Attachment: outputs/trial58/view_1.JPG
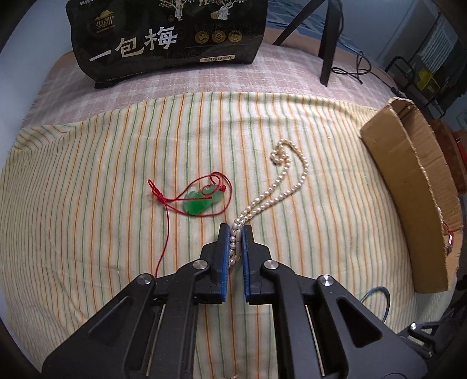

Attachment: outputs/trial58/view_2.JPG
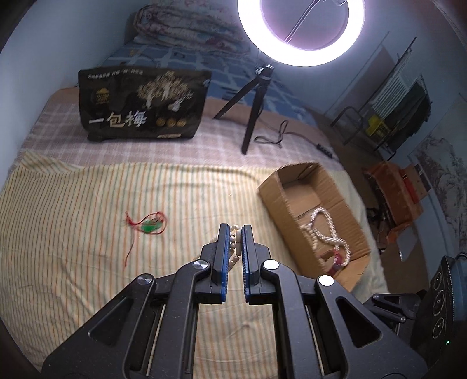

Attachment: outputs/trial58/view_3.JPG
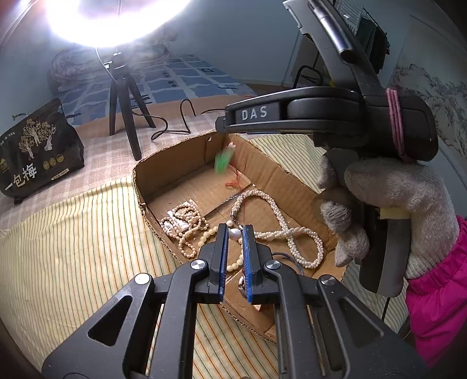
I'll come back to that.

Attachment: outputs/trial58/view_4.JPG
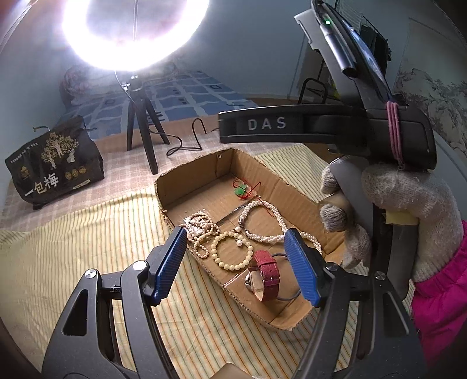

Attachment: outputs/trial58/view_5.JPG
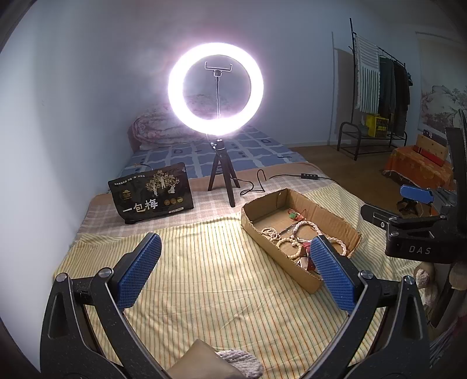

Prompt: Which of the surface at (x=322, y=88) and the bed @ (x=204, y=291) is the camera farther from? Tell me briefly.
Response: Looks like the surface at (x=322, y=88).

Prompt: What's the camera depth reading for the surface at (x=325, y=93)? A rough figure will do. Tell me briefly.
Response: 71 in.

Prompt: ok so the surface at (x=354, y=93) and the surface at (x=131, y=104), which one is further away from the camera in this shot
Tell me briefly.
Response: the surface at (x=354, y=93)

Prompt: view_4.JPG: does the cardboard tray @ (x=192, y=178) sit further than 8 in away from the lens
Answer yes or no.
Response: Yes

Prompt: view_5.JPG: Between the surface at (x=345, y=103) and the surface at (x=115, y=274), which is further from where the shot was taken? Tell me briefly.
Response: The surface at (x=345, y=103), I'd say.

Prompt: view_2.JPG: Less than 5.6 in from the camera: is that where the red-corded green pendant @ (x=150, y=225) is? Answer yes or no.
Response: No

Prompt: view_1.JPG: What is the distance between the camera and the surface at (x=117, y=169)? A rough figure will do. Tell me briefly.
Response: Somewhere near 5 in.

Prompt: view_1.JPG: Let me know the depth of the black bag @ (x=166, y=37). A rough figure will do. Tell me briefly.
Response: About 6 in.

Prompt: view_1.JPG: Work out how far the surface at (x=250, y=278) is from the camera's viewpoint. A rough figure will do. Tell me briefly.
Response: The camera is 3 in from the surface at (x=250, y=278).

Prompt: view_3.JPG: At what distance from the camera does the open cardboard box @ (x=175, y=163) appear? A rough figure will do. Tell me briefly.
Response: 10 in from the camera.

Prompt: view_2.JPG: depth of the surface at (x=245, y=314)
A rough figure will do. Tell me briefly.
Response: About 8 in.

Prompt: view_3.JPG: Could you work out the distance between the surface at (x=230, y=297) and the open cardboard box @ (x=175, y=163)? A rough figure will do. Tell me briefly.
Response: It's about 8 in.

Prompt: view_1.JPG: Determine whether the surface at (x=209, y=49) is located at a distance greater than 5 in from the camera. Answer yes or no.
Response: Yes

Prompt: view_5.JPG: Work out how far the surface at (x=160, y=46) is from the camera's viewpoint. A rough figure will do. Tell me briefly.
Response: The surface at (x=160, y=46) sits about 45 in away.

